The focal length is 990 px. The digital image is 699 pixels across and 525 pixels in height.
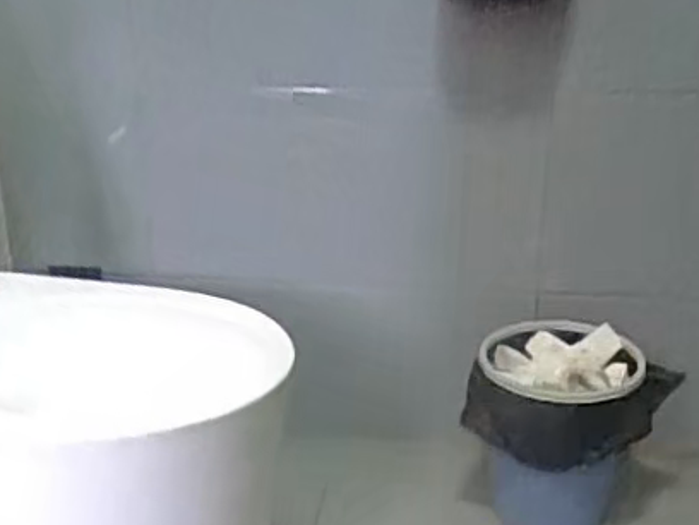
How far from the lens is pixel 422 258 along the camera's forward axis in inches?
60.82

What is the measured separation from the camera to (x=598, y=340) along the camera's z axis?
4.343ft

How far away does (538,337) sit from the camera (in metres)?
1.34

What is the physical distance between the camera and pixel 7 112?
157.7cm

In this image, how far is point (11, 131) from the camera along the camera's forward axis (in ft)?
5.25

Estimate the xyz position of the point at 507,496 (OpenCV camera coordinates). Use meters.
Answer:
(0.212, 0.318, 1.317)

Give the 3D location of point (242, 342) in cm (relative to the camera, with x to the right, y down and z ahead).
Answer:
(-12.4, 9.4, 112.9)

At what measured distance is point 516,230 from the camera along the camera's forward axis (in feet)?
4.93

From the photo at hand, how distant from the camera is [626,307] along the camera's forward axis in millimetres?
1357

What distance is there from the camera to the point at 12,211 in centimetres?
174.6

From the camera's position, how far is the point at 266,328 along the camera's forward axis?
1.11 meters
